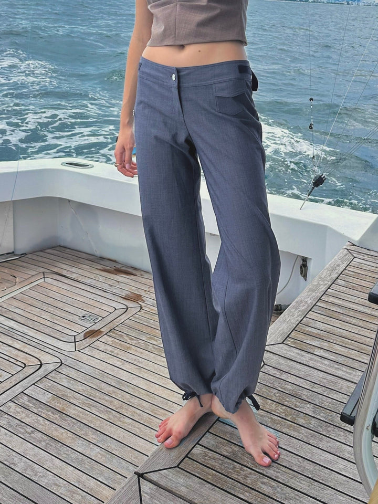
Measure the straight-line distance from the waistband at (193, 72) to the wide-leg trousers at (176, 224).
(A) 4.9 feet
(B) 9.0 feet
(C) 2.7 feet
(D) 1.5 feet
D
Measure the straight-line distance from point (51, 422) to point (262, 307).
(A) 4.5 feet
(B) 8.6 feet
A
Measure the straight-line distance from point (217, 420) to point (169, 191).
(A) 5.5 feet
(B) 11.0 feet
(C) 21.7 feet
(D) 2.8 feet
D
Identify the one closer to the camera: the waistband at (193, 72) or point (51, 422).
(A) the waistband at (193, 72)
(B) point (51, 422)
A
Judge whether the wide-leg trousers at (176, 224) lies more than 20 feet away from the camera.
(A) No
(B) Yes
A
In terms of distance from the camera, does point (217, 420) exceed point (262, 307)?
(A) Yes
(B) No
A
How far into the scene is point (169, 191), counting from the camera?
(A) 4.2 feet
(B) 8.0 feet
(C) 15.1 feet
B
